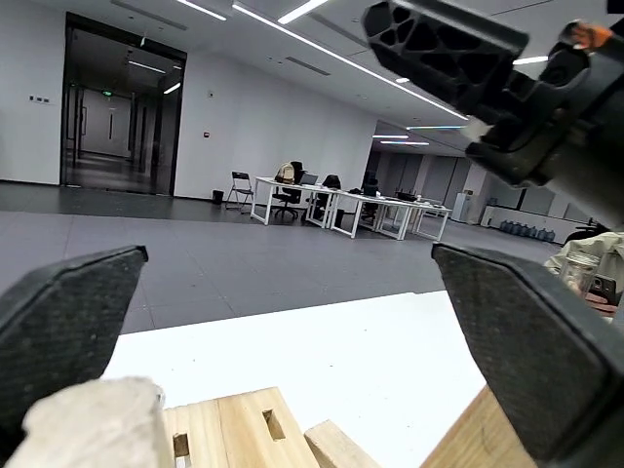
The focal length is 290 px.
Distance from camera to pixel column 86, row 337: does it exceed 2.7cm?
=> Yep
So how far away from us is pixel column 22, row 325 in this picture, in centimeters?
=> About 5.1cm
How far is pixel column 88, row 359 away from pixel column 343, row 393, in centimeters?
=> About 41.0cm
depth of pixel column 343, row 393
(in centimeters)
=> About 41.9cm
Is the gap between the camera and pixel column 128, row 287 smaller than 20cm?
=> Yep
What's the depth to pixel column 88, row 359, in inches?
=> About 2.7in
